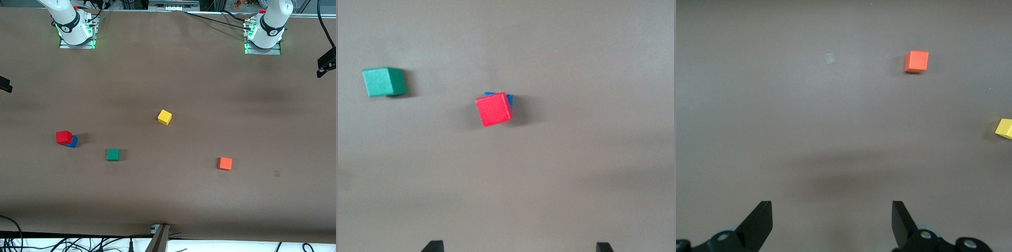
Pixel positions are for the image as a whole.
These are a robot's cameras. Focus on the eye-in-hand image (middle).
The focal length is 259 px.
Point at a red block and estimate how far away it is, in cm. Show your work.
Location: (494, 110)
Edges: (479, 113), (508, 105)
Apparent span = sqrt((508 - 479)^2 + (113 - 105)^2) = 30 px
Actual span: about 5.2 cm
Depth = focal length * actual span / apparent span = 259 * 5.2 / 30 = 44.9 cm
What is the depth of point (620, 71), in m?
0.515
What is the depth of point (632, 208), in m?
0.585
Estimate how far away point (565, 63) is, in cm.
51.2
